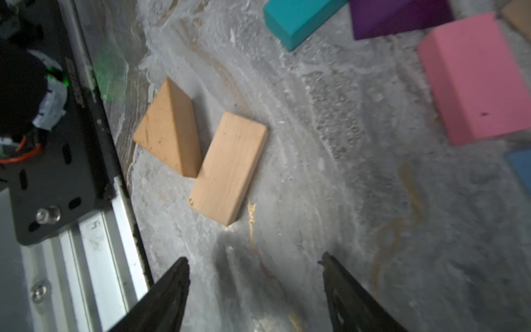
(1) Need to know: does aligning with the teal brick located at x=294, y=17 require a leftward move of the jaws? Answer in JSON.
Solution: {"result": false}
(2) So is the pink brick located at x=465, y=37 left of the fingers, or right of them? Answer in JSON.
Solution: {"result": "right"}
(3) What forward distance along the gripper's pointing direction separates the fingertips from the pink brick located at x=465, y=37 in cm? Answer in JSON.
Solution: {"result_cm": 5.3}
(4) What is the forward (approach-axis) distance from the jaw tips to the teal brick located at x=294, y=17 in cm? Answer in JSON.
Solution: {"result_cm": 8.0}
